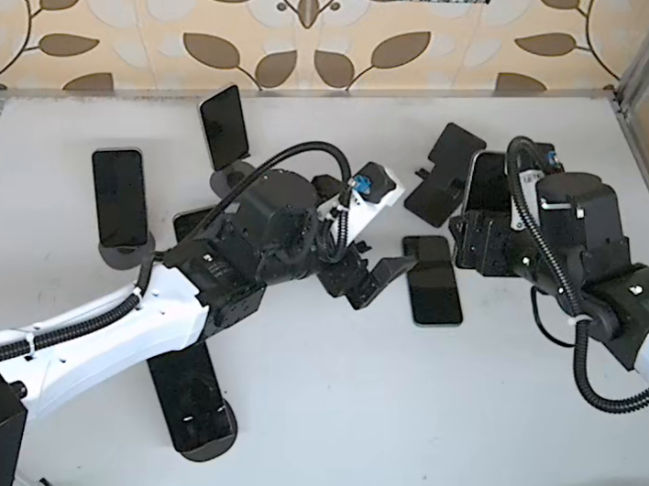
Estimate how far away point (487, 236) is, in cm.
71.1
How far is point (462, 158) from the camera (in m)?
1.017
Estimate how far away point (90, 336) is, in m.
0.498
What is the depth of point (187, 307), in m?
0.560
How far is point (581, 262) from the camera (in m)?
0.592
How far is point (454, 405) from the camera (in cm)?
88.3
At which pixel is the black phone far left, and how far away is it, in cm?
(122, 210), 94.8 cm
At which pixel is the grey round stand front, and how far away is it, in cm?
(210, 449), 78.7 cm
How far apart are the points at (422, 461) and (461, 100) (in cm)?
64.9
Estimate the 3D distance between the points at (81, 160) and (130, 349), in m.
0.461
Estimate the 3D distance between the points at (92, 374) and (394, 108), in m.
0.841
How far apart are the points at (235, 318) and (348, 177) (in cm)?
17.4
